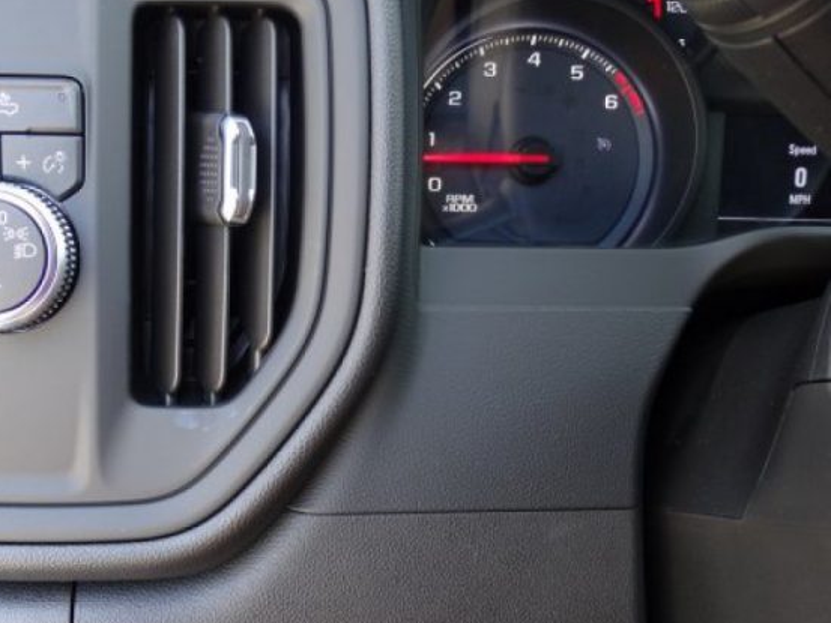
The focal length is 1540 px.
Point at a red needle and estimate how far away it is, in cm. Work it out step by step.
Pixel: (487, 158)
Opposite edges: (423, 158), (550, 158)
Size in pixels = 550 - 423 = 127 px
True size ≈ 4.8 cm
Distance = focal length × true size / size in pixels = 1540 × 4.8 / 127 = 58.2 cm
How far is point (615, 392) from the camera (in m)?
0.519
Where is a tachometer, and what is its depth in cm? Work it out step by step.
Pixel: (537, 141)
Opposite edges: (426, 114), (654, 171)
Size in pixels = √((654 - 426)² + (171 - 114)²) = 235 px
True size ≈ 9.0 cm
Distance = focal length × true size / size in pixels = 1540 × 9.0 / 235 = 59.0 cm
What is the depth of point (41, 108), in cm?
49.0
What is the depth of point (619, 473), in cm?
52.4
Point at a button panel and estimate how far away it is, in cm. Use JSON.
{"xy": [2, 132], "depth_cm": 48.9}
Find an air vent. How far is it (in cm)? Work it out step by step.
Pixel: (212, 197)
Opposite edges: (200, 404), (221, 8)
Size in pixels = √((221 - 200)² + (404 - 8)²) = 397 px
True size ≈ 13.0 cm
Distance = focal length × true size / size in pixels = 1540 × 13.0 / 397 = 50.4 cm
